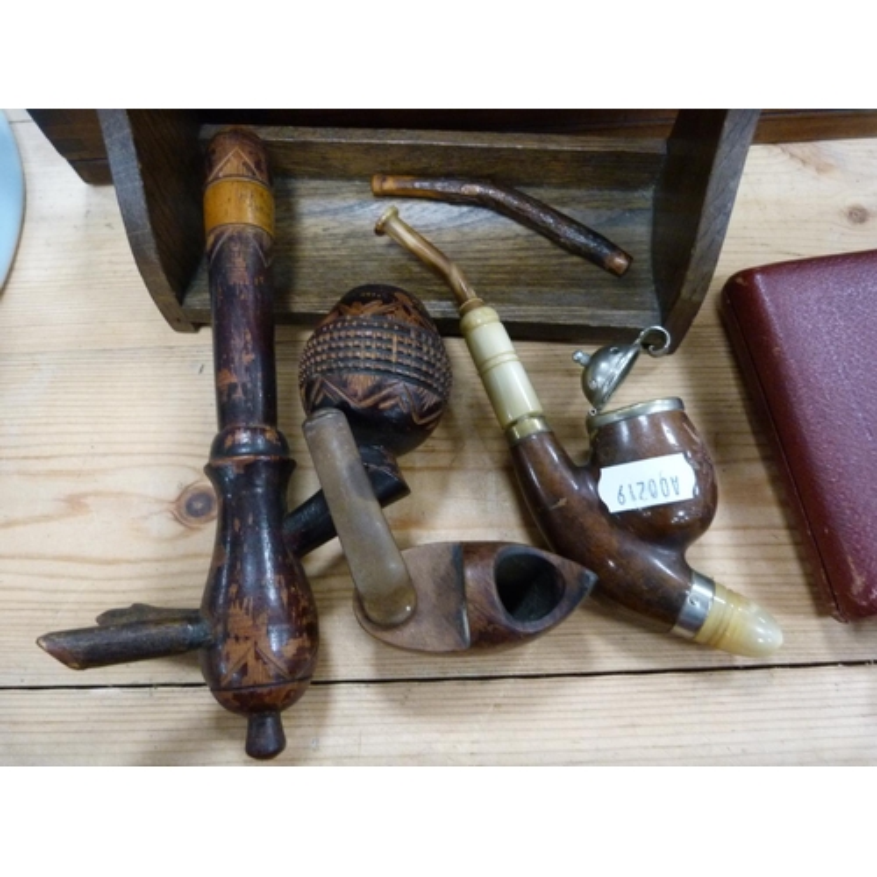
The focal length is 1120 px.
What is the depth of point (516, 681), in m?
0.300
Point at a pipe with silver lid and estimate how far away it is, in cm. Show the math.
Pixel: (614, 483)
Edges: (390, 209), (751, 655)
Span in the image = √((751 - 390)² + (655 - 209)²) = 574 px
Real span ≈ 14.6 cm
Distance = focal length × real span / span in the image = 1120 × 14.6 / 574 = 28.5 cm
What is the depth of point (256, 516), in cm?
27.5
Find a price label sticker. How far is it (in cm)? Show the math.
Pixel: (648, 483)
Edges: (597, 490), (693, 474)
Span in the image = √((693 - 597)² + (490 - 474)²) = 97 px
Real span ≈ 2.5 cm
Distance = focal length × real span / span in the image = 1120 × 2.5 / 97 = 28.9 cm
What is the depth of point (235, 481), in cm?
27.7
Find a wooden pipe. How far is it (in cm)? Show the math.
Pixel: (244, 483)
Edges: (249, 135), (249, 751)
Span in the image = 751 - 135 = 616 px
Real span ≈ 15.1 cm
Distance = focal length × real span / span in the image = 1120 × 15.1 / 616 = 27.5 cm
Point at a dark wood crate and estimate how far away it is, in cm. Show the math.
Pixel: (484, 242)
Edges: (121, 206), (727, 221)
Span in the image = √((727 - 121)² + (221 - 206)²) = 606 px
Real span ≈ 17.9 cm
Distance = focal length × real span / span in the image = 1120 × 17.9 / 606 = 33.1 cm
